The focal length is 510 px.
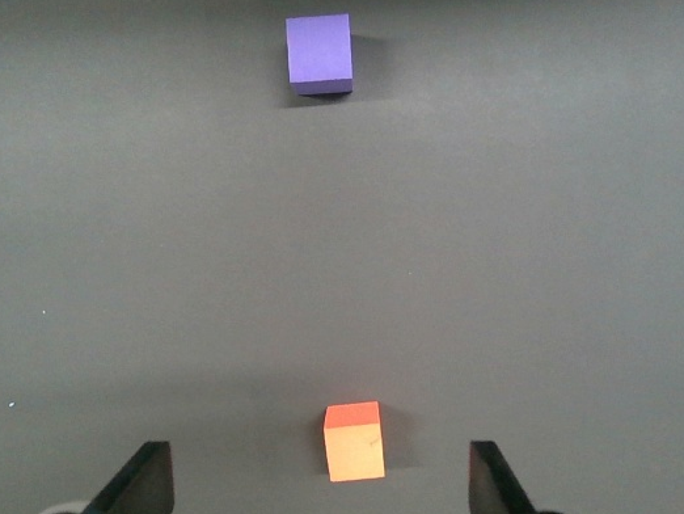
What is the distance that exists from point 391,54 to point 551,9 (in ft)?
0.562

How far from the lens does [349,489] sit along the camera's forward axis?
600 mm

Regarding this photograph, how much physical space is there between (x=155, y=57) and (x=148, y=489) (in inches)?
20.72

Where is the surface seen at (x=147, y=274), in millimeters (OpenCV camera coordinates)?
(-223, 21, 580)

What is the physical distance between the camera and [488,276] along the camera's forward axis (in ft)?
1.857

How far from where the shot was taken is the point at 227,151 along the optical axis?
0.562m

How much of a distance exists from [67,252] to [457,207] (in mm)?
446

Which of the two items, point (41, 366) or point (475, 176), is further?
point (41, 366)

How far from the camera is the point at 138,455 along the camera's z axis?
0.471ft

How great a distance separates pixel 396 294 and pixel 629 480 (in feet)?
1.179

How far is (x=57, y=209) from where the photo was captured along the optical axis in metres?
0.576

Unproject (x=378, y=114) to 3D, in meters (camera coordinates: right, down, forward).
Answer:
(0.039, -0.153, 0.552)

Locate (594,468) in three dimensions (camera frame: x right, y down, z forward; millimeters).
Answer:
(300, 251, 585)

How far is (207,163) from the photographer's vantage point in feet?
1.852

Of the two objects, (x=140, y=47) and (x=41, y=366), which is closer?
(x=140, y=47)

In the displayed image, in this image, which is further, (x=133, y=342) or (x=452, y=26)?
(x=133, y=342)

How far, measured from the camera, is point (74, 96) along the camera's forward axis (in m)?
0.562

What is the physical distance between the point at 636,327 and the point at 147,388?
22.46 inches

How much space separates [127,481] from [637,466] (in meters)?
0.640

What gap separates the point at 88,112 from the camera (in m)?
0.563

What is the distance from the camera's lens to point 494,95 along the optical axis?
54.5 cm
